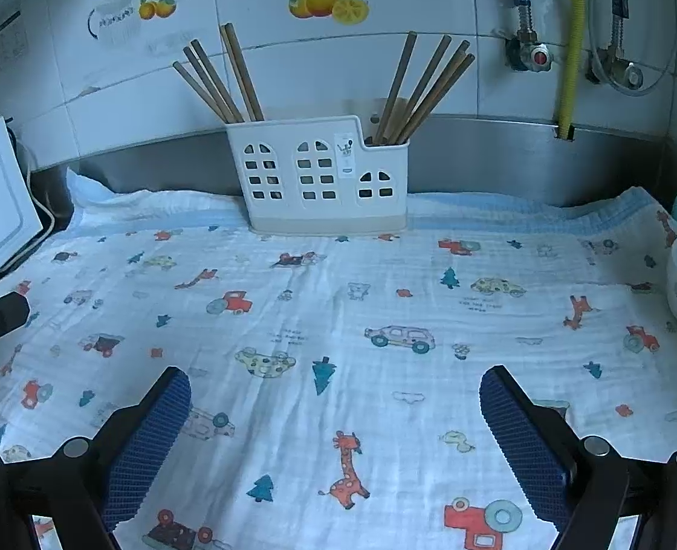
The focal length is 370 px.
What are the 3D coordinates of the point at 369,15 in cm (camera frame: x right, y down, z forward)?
(3.9, -31.6, 37.3)

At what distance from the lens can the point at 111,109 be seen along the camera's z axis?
1.566 ft

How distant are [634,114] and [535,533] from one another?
0.53m

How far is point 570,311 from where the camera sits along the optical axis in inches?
11.33

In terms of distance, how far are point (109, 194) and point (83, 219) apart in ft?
0.30

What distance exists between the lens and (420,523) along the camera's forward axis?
0.17 meters

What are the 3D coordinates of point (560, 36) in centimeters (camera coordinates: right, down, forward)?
(28.5, -30.2, 33.9)

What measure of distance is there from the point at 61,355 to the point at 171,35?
43.4cm

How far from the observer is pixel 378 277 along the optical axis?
1.175 ft

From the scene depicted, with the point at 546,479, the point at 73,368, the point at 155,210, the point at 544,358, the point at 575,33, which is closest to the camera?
the point at 546,479

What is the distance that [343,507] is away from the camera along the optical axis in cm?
18.6

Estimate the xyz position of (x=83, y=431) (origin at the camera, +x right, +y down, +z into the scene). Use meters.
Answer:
(-0.203, 0.127, 0.227)

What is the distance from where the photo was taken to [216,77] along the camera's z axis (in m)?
0.33

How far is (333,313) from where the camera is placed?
322 millimetres

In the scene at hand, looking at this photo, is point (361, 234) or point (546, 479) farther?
point (361, 234)

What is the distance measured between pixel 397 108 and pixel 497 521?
38.6 centimetres

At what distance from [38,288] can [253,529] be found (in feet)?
1.48

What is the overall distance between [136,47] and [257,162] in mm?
299

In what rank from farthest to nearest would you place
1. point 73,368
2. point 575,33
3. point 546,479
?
point 575,33 → point 73,368 → point 546,479

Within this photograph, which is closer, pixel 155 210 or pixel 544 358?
pixel 544 358

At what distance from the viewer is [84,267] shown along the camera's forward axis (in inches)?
16.80

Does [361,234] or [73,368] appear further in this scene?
[361,234]

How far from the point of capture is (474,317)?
301 mm
